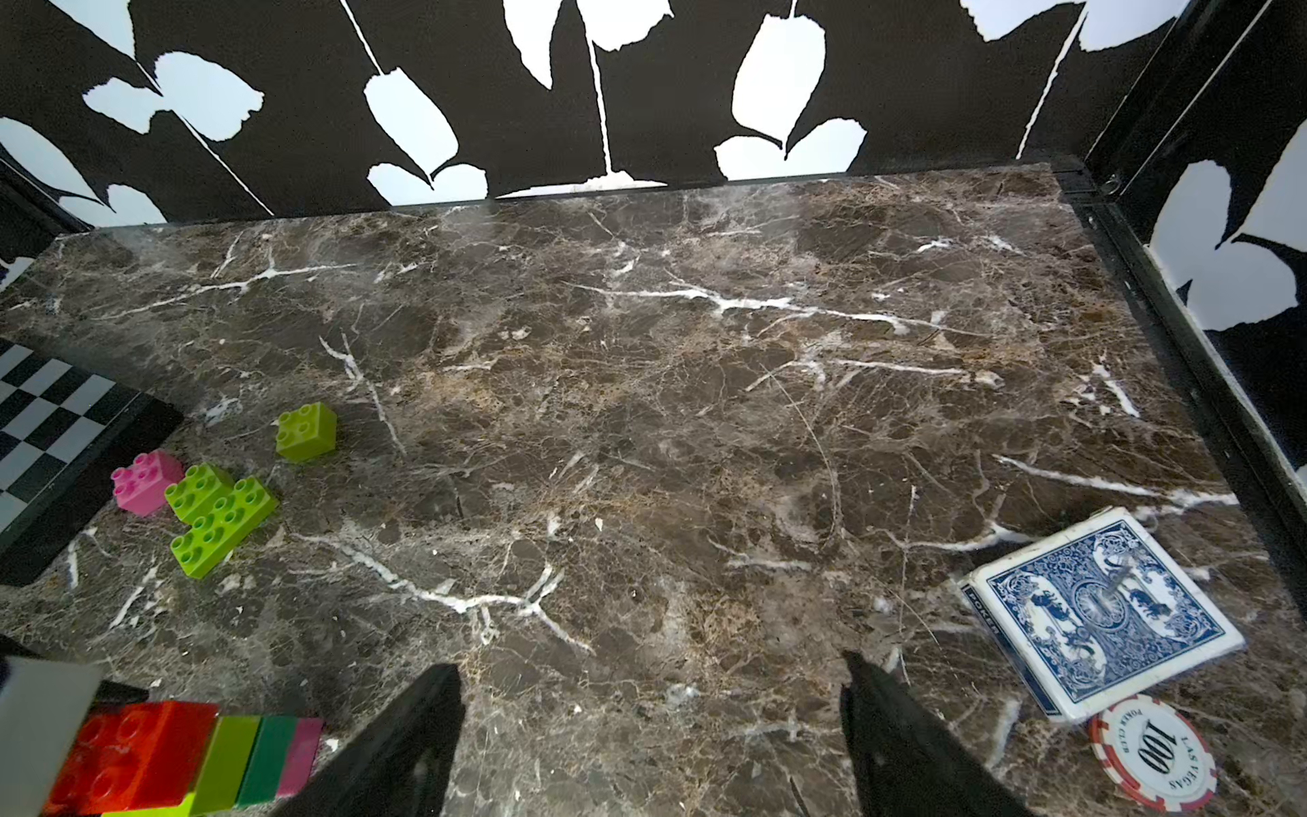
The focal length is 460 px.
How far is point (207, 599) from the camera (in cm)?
30.6
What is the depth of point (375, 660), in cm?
27.3
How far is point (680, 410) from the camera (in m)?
0.330
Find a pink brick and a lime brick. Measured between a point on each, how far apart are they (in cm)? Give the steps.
Pink brick: pixel (145, 481), depth ≈ 33.3 cm
Lime brick: pixel (307, 429), depth ≈ 33.7 cm
Gap across the image ≈ 12.0 cm
Depth gap = 33.7 − 33.3 = 0.4 cm
Total distance = √(gap across the image² + depth gap²) = √(12.0² + 0.4²) = 12.0 cm
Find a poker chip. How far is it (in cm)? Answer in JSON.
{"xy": [1152, 753], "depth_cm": 20.4}
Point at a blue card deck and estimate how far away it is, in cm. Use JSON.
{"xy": [1100, 615], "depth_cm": 22.0}
